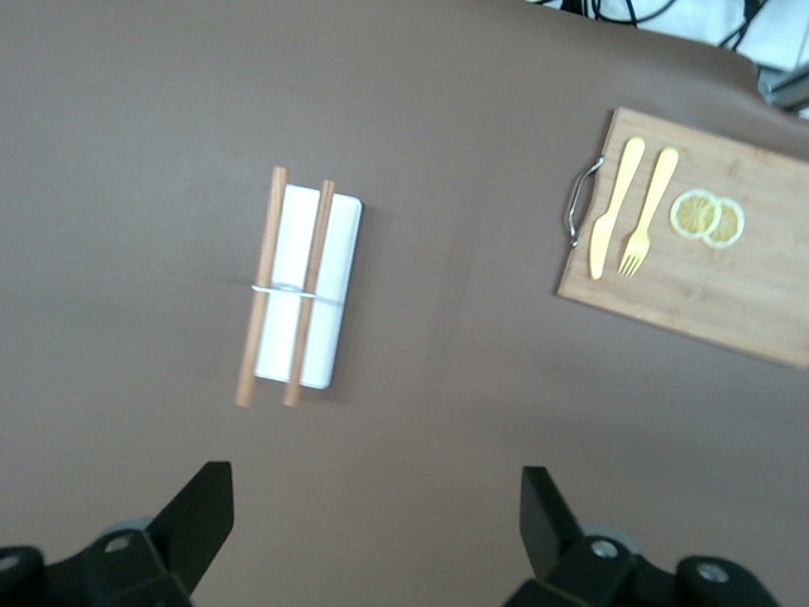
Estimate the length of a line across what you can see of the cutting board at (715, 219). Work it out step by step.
True size ~ 24.1 cm
Edges: (682, 332), (738, 142)
Size in the image = sqrt((738 - 682)**2 + (332 - 142)**2) = 198 px
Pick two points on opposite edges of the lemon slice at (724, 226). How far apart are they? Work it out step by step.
True size ~ 6.0 cm
Edges: (716, 248), (735, 202)
Size in the image = sqrt((735 - 716)**2 + (248 - 202)**2) = 50 px
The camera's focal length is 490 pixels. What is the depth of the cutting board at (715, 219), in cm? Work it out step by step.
Distance from the camera = focal length * true size / size in the image = 490 * 24.1 / 198 = 59.6 cm
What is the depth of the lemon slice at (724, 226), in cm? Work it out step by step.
Distance from the camera = focal length * true size / size in the image = 490 * 6.0 / 50 = 58.8 cm
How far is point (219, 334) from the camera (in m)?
0.615
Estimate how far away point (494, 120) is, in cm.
59.9
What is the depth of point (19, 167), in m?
0.598
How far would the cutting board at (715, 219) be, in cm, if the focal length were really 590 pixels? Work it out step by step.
Distance from the camera = focal length * true size / size in the image = 590 * 24.1 / 198 = 71.8 cm
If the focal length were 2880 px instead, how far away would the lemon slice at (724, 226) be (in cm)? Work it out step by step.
Distance from the camera = focal length * true size / size in the image = 2880 * 6.0 / 50 = 345.6 cm
